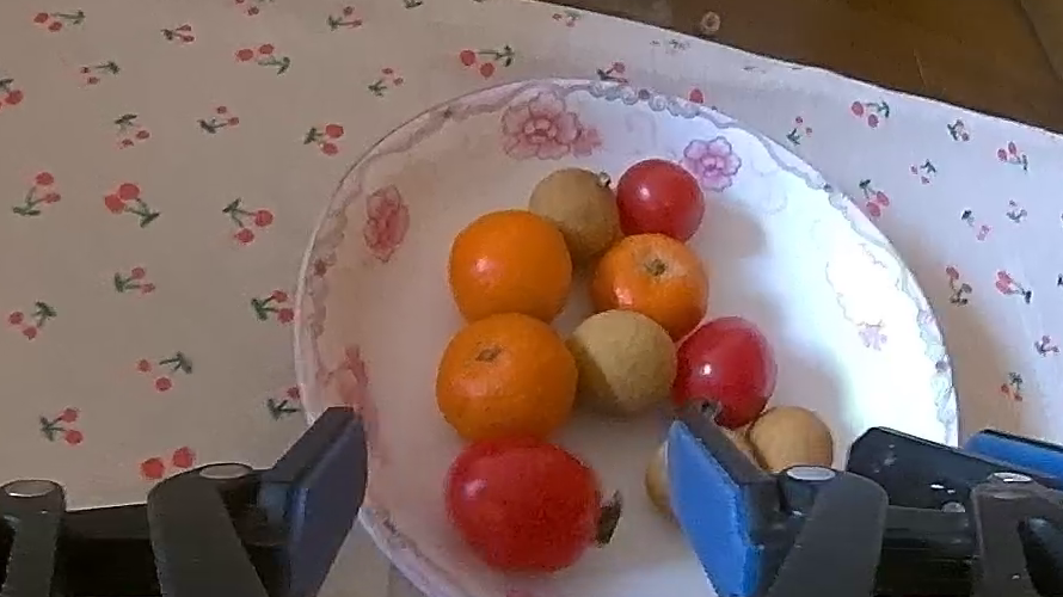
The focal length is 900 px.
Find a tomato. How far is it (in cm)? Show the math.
Location: (523, 503)
Endpoints: (446, 507), (601, 507)
Size in the image = 601 − 446 = 155 px
True size ≈ 3.5 cm
Depth = focal length × true size ÷ size in the image = 900 × 3.5 ÷ 155 = 20.3 cm
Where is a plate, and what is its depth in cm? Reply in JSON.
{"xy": [873, 279], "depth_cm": 26.6}
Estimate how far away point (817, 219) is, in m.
0.279
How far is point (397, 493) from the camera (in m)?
0.196
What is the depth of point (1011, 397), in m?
0.283
